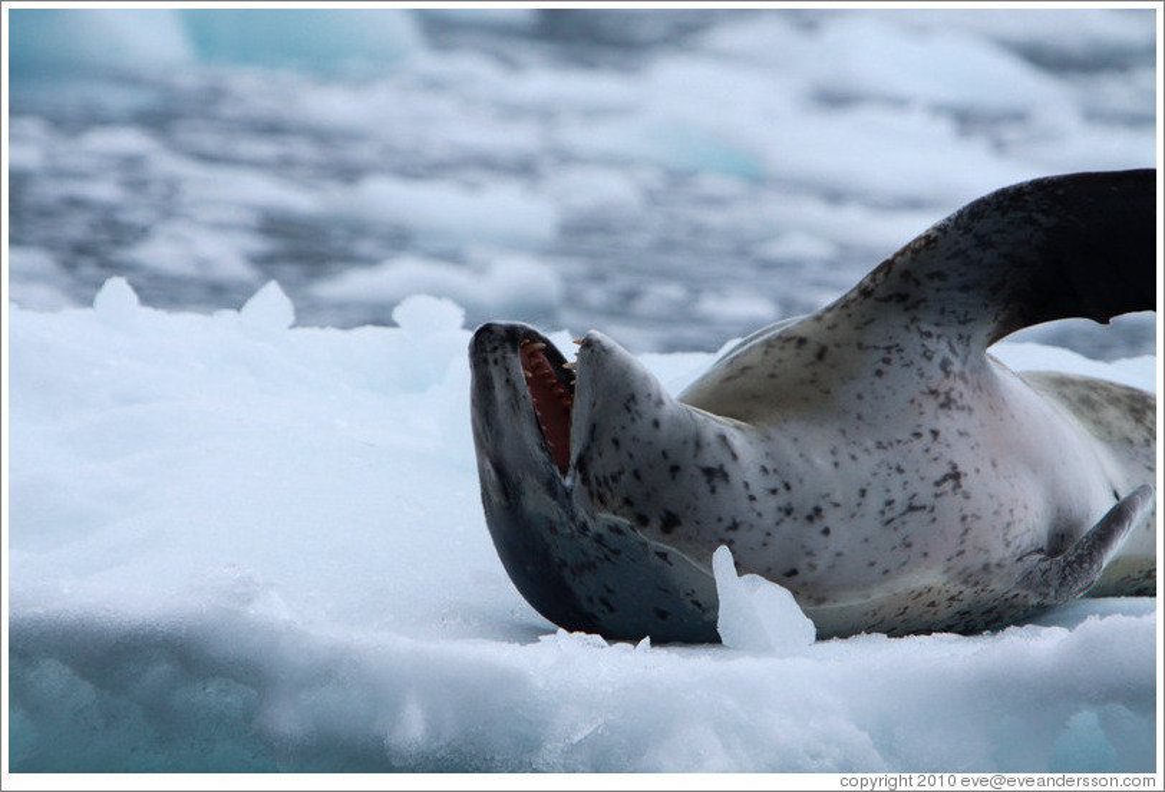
Question: Determine whether the leopard seal at (x=848, y=445) is wider than 100 centimeters. Yes or no?
Answer: No.

